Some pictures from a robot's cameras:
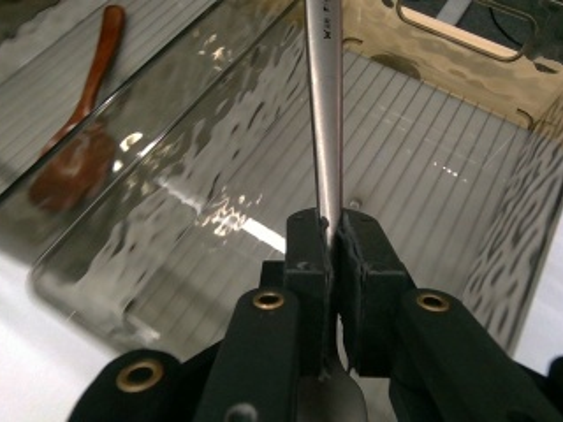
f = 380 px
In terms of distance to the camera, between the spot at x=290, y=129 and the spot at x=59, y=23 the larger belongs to the spot at x=59, y=23.
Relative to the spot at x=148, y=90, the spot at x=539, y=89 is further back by 0.049 m.
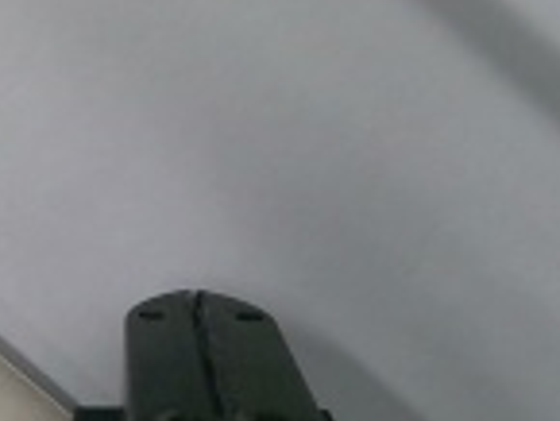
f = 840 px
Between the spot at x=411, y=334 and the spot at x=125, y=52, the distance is 0.055 m.
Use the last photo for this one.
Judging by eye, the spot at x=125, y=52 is 0.119 m from the camera.
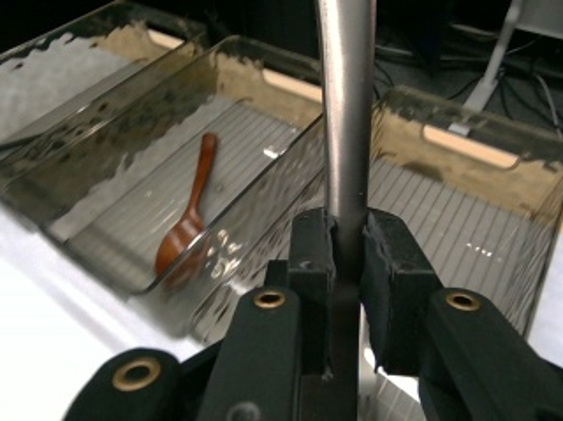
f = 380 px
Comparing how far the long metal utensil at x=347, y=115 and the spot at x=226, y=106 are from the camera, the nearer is the long metal utensil at x=347, y=115.
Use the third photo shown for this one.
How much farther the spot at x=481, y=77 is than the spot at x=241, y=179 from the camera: 1.182 m.
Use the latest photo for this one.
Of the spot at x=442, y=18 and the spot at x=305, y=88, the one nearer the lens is the spot at x=305, y=88.
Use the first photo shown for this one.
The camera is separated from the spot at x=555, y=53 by 0.218 m.
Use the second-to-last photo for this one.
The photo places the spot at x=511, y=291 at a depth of 0.118 m.
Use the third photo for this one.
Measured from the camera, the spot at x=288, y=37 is 1.433 m away.
